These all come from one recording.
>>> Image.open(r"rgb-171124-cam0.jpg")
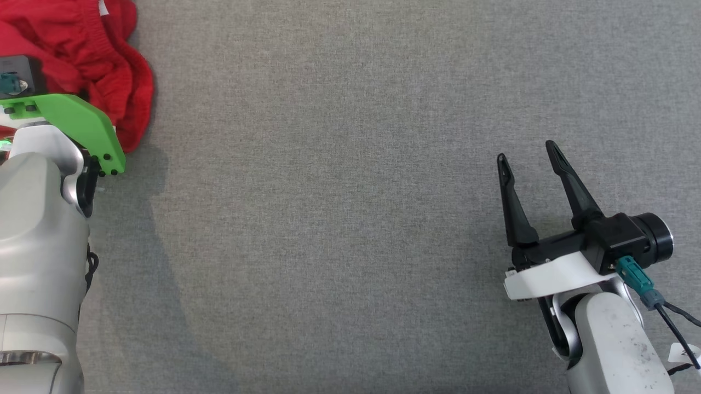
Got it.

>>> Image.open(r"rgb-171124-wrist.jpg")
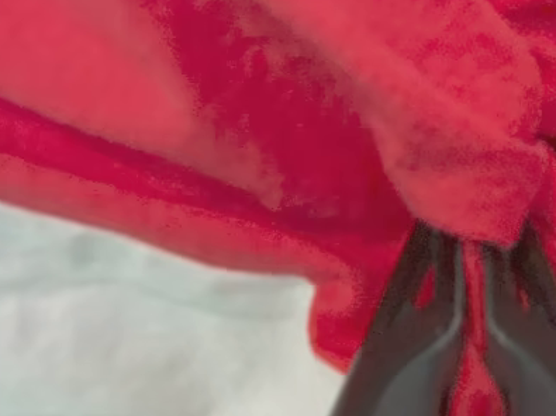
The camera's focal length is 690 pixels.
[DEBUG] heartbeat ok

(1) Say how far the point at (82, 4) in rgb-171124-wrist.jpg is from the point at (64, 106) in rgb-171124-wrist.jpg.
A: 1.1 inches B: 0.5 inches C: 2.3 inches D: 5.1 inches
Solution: B: 0.5 inches
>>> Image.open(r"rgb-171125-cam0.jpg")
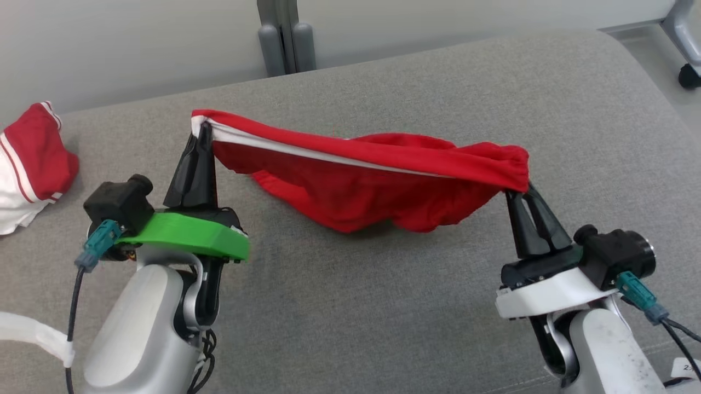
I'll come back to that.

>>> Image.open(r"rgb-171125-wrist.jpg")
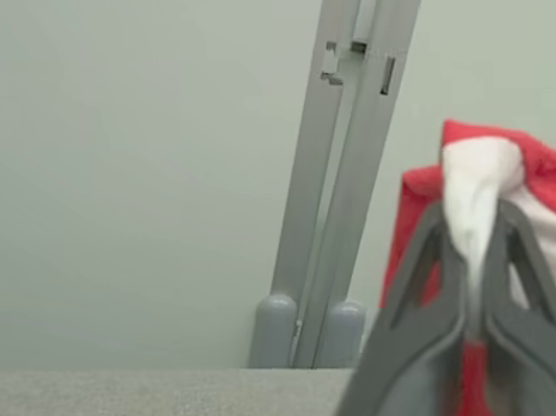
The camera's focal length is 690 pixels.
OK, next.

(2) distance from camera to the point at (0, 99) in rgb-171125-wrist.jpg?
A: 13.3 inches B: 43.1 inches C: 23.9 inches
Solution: C: 23.9 inches
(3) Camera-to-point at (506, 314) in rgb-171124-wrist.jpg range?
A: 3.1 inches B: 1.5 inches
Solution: A: 3.1 inches
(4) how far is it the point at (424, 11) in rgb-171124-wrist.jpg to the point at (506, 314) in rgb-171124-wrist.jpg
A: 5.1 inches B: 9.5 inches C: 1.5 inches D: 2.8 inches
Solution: C: 1.5 inches
